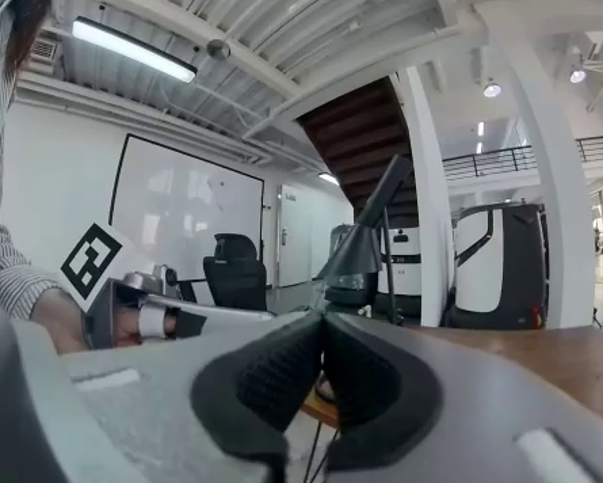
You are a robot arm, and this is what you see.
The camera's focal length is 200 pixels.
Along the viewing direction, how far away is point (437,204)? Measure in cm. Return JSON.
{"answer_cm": 152.9}
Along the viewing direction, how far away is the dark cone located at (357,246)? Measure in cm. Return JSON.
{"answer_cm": 40.3}
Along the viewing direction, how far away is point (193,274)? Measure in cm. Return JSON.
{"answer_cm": 140.5}
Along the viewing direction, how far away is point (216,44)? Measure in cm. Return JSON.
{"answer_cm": 108.2}
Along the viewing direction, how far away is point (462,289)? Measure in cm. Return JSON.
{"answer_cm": 135.1}
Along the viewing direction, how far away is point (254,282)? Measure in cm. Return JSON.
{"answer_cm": 116.1}
